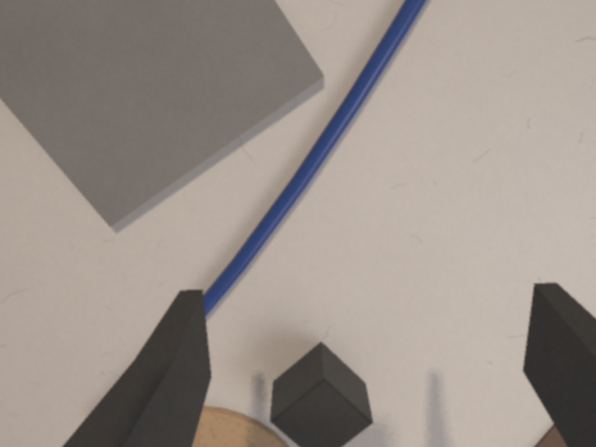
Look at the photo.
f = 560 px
- the tile @ column 122, row 45 distance to camera (centimetres): 19.5
- point column 494, row 9 distance to camera (centimetres): 19.7
- the block @ column 321, row 404 distance to camera (centimetres): 21.4
- point column 421, row 265 distance to camera (centimetres): 22.7
- point column 17, row 356 distance to camera (centimetres): 24.1
- point column 239, row 138 distance to camera (centimetres): 21.1
- estimated depth of point column 509, row 341 (centimetres): 23.8
